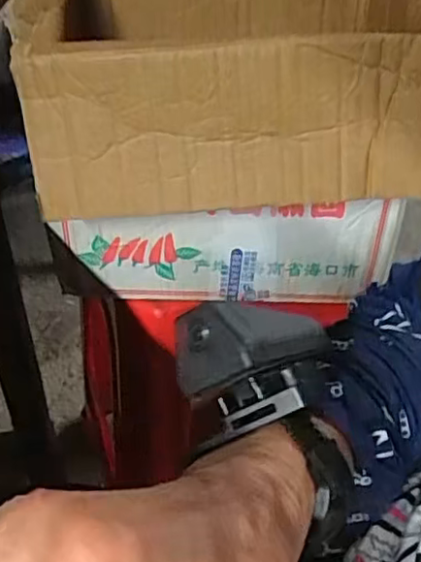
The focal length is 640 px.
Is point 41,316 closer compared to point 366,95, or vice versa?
point 366,95

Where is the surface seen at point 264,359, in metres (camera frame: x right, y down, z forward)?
(0.019, 0.028, 0.224)

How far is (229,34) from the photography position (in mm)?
682

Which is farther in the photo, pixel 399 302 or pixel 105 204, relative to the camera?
pixel 105 204

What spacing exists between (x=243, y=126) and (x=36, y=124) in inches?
5.40

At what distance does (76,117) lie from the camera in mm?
421

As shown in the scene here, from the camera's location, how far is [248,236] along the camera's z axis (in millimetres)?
514

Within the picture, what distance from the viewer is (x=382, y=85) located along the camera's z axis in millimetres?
404

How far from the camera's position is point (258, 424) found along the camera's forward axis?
22.8cm

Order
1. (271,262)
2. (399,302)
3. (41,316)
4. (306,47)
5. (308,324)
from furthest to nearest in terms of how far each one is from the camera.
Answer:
1. (41,316)
2. (271,262)
3. (306,47)
4. (399,302)
5. (308,324)

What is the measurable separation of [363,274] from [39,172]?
0.28m

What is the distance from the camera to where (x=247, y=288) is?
0.55 metres

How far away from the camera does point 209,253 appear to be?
0.53 m

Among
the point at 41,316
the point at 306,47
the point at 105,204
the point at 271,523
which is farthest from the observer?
the point at 41,316

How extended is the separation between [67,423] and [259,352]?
0.96m

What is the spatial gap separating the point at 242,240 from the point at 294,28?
10.67 inches

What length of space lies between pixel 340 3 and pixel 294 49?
281 mm

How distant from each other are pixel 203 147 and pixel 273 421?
0.811 feet

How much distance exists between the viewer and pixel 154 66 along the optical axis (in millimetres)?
401

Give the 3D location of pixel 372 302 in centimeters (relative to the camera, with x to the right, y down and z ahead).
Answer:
(8.9, 1.2, 34.5)

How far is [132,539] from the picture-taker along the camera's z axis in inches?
5.69

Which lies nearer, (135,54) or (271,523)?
(271,523)

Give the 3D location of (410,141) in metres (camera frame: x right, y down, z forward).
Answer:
(0.132, -0.092, 0.414)
